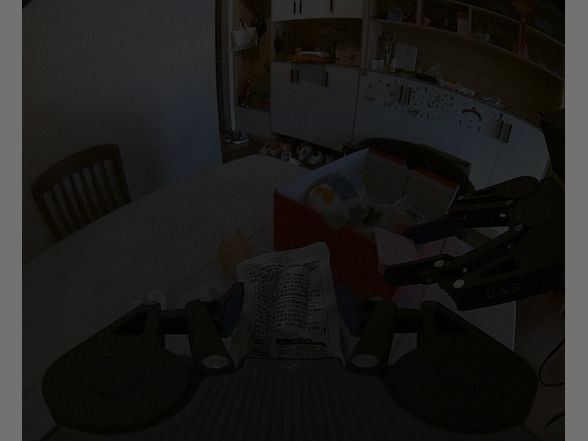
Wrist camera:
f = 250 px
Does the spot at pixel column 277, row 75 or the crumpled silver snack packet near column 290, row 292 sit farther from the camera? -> spot at pixel column 277, row 75
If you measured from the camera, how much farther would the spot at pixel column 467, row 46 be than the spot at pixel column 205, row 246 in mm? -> 807
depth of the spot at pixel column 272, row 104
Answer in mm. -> 2461
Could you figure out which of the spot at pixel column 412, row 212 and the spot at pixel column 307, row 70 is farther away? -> spot at pixel column 307, row 70
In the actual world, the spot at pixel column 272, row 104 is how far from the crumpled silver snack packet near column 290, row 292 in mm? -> 2676
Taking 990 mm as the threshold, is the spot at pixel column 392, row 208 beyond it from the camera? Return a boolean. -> false
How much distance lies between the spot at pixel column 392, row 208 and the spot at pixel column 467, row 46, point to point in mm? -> 1966
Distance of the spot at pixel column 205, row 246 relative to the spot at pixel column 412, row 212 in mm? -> 369
